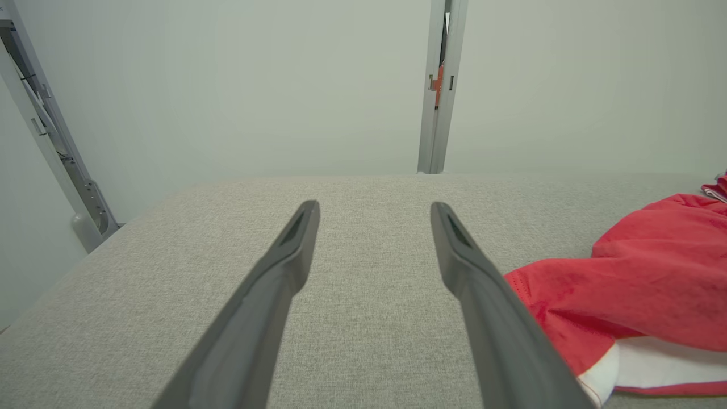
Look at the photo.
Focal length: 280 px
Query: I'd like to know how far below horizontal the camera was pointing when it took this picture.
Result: 32 degrees
